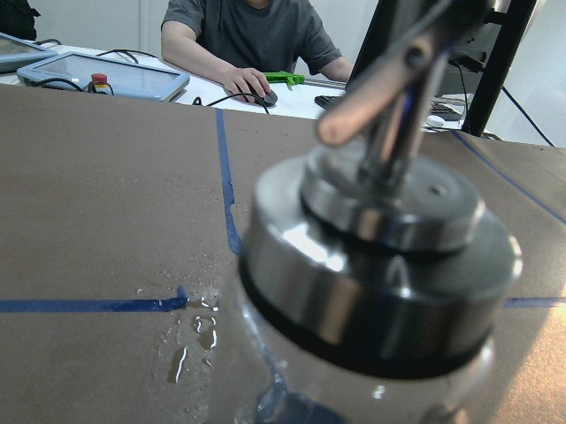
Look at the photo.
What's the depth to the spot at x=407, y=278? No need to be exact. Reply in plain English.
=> About 0.15 m from the camera.
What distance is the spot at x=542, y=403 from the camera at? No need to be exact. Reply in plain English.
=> Close to 0.25 m.
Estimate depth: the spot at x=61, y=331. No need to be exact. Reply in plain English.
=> Roughly 0.23 m.
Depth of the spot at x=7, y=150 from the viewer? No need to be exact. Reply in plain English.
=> 0.39 m, roughly.
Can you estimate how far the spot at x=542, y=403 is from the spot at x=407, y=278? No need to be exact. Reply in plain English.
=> Straight line: 0.19 m.
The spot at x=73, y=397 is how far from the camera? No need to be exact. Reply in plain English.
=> Roughly 0.20 m from the viewpoint.
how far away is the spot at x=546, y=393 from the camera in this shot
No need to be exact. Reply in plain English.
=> Approximately 0.26 m.
